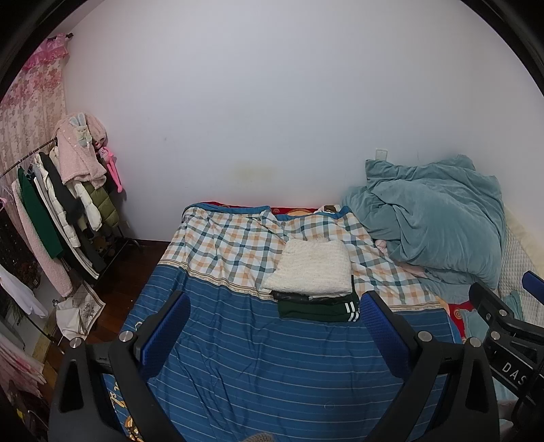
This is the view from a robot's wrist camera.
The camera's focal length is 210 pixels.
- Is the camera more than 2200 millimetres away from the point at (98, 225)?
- no
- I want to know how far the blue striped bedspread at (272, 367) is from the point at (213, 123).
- 1236 millimetres
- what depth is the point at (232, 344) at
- 662 millimetres
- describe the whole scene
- A bed with a blue lined cover and a checked cloth on top sits against a plain pale wall, with a pale pillow-like item near the middle and a big heap of blue-grey fabric to the right. Clothes hang along the left side above a dark wood-look floor. Black gripper parts show along the bottom and right of the frame.
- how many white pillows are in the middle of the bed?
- Just one.
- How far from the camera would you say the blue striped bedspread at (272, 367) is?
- 594 millimetres
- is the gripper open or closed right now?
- It's open, with a wide gap between the black fingers.
